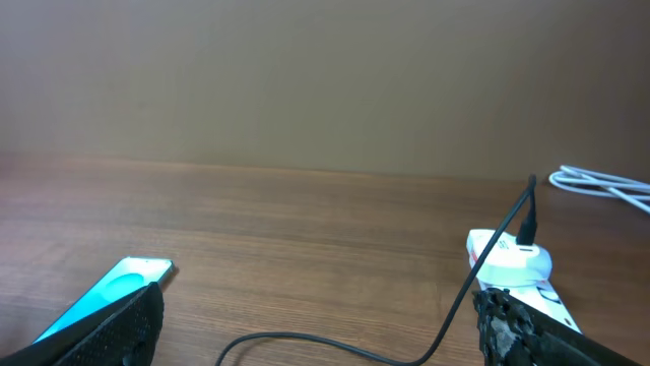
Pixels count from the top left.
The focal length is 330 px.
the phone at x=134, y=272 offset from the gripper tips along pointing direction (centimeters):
22
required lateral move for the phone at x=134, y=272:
left
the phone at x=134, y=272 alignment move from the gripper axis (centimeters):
21 to the left, 18 down
